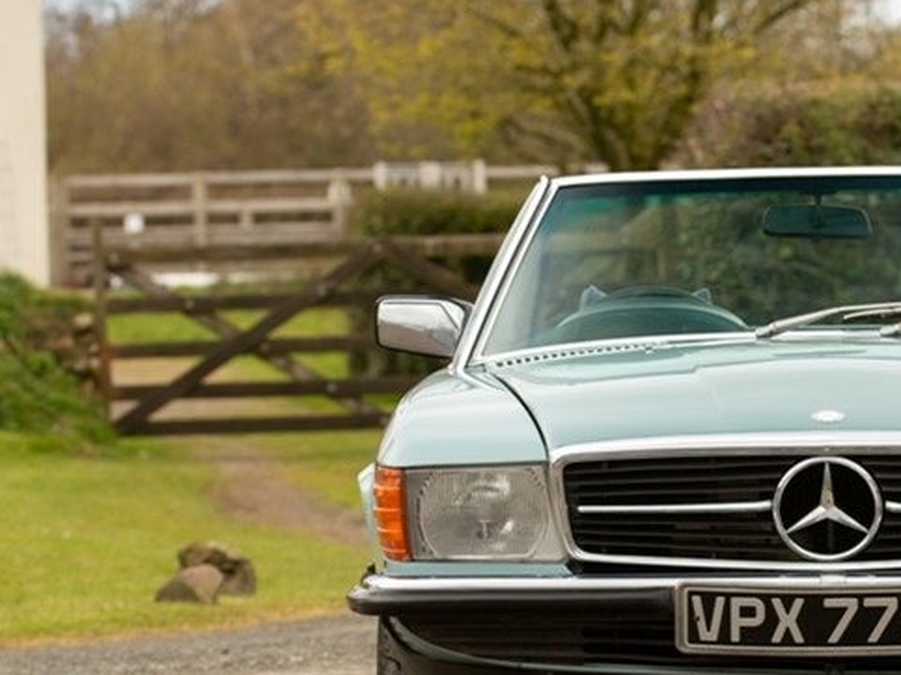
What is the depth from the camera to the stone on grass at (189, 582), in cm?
1356.2
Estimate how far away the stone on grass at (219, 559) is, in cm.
1406.2
